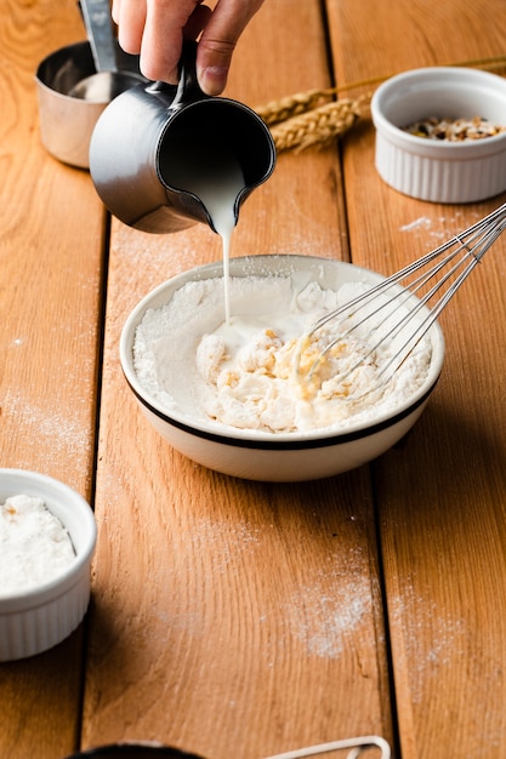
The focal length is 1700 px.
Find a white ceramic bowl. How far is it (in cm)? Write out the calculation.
Location: (268, 444)
Endpoints: (120, 354), (409, 427)
Size in pixels = √((409 - 120)² + (427 - 354)²) = 298 px
Physical size ≈ 15.2 cm
Depth = focal length · physical size / size in pixels = 1700 · 15.2 / 298 = 86.7 cm
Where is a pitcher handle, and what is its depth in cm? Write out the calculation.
Location: (188, 76)
Endpoints: (186, 104), (189, 40)
Size in pixels = √((189 - 186)² + (104 - 40)²) = 64 px
Physical size ≈ 3.4 cm
Depth = focal length · physical size / size in pixels = 1700 · 3.4 / 64 = 90.3 cm
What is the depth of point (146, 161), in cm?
91.3
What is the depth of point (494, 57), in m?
1.251
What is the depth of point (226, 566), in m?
0.866
